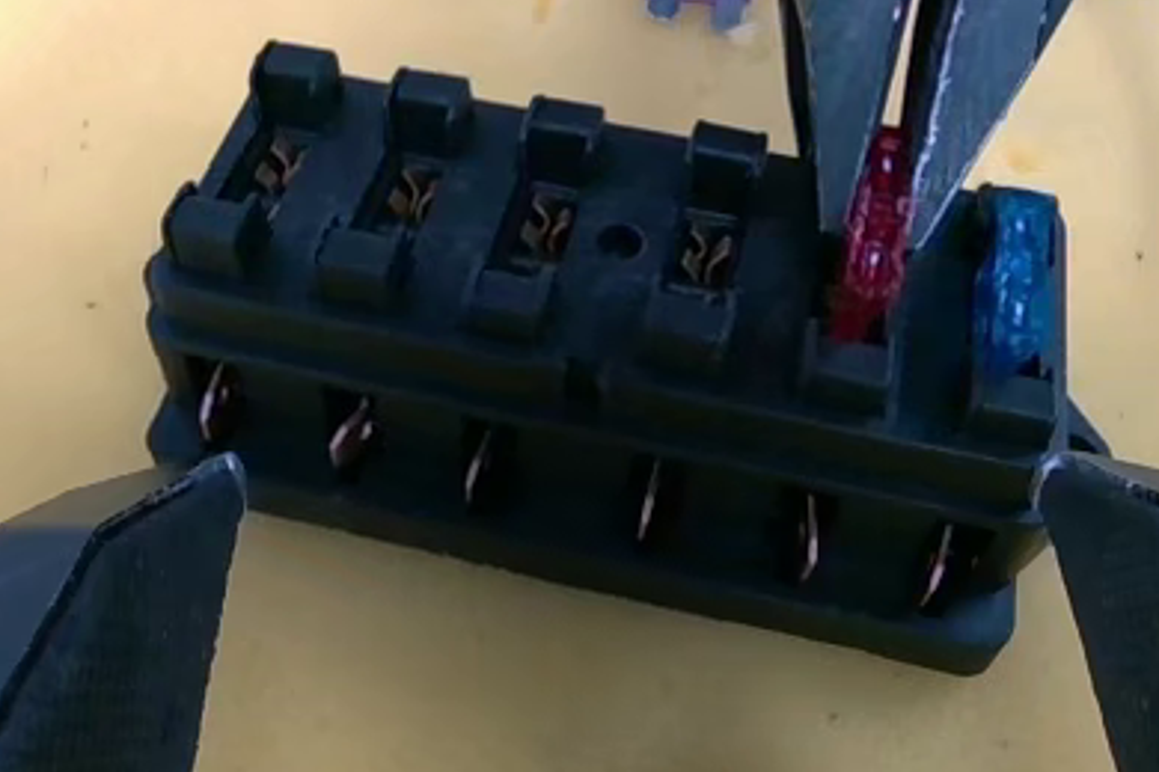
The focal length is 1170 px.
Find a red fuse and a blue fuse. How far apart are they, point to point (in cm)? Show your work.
Red fuse: at (866, 292), depth ≈ 11.4 cm
Blue fuse: at (1017, 268), depth ≈ 11.6 cm
Difference in the image plane ≈ 1.6 cm
Depth difference = 11.6 − 11.4 = 0.2 cm
Straight-line distance = √(difference in the image plane² + depth difference²) = √(1.6² + 0.2²) = 1.6 cm
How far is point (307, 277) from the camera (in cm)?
12.2
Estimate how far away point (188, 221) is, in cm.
12.0
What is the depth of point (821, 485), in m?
0.12
